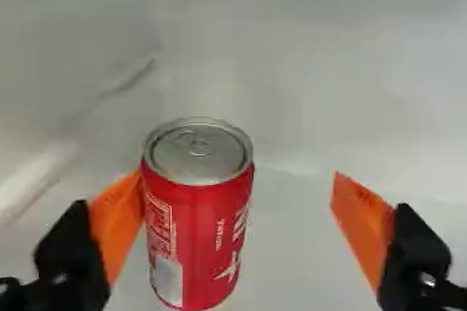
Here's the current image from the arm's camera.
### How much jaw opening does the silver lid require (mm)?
52 millimeters

